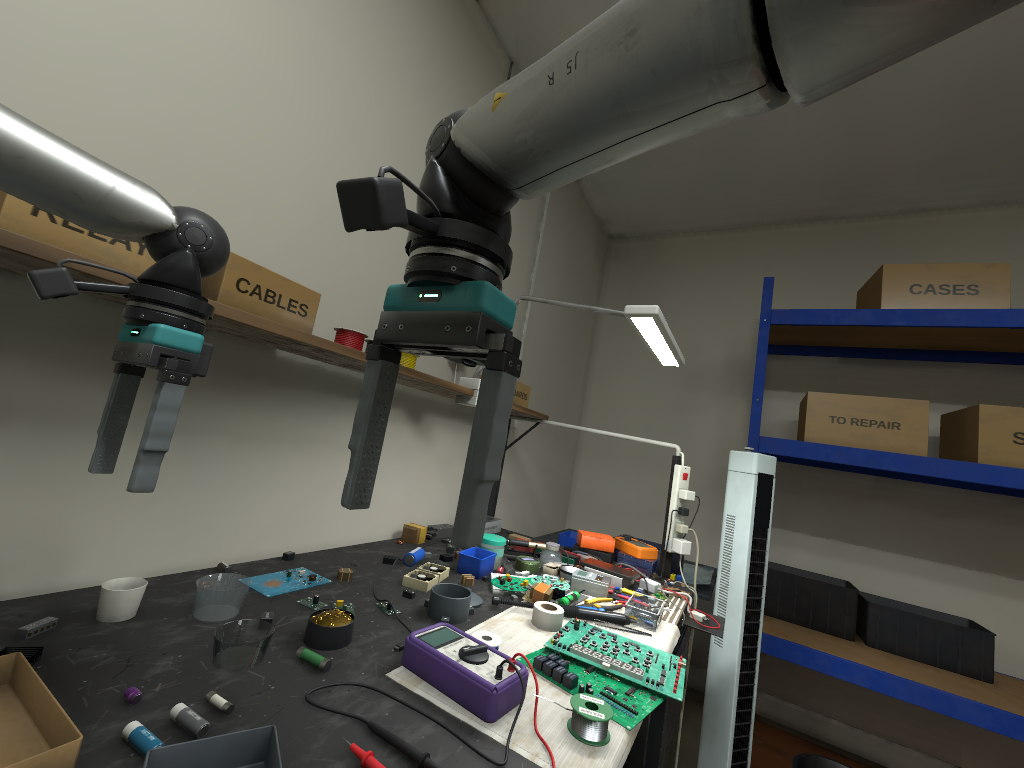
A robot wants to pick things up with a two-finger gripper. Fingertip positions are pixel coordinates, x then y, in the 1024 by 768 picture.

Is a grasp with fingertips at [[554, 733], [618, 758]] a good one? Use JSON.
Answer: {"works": false, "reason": "slips"}

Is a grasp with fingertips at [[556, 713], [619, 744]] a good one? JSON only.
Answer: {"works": true}

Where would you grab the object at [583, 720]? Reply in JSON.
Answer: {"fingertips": [[559, 715], [618, 736]]}

